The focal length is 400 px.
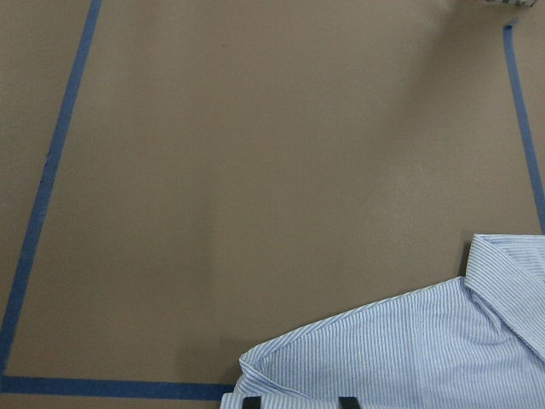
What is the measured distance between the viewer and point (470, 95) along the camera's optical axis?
361 mm

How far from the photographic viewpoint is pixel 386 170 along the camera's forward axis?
0.325 meters

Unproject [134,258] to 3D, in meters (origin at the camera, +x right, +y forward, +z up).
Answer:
(-0.098, 0.282, -0.037)

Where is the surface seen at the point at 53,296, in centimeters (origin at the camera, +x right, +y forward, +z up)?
(-14.9, 26.9, -6.1)

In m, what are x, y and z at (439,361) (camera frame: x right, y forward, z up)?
(0.115, 0.272, -0.106)

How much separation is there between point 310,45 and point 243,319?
0.823 feet

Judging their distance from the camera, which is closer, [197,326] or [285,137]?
[197,326]

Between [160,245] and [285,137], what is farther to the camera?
[285,137]

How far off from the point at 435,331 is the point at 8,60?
1.315 ft

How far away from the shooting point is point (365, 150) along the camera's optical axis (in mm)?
330

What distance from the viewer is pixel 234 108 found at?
33.4 centimetres

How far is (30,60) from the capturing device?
332 mm

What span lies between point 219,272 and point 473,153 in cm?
23.5

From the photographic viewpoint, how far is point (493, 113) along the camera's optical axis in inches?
13.97

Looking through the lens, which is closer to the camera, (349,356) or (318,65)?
(349,356)

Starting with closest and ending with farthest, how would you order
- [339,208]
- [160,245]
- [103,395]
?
[103,395] → [160,245] → [339,208]

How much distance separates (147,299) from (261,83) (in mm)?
201

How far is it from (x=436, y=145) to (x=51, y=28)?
35.0cm

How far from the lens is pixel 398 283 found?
0.963ft

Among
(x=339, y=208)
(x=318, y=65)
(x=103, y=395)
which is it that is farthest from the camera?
(x=318, y=65)

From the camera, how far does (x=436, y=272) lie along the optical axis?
0.982ft

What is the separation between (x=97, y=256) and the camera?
0.281 meters

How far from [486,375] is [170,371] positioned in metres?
0.214
